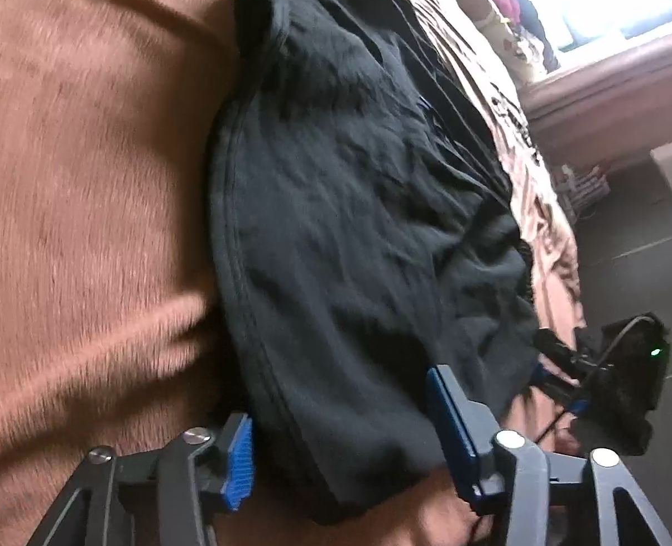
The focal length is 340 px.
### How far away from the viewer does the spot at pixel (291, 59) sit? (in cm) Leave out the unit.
13.9

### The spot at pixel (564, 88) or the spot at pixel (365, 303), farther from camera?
spot at pixel (564, 88)

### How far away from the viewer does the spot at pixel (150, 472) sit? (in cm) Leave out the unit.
6.3

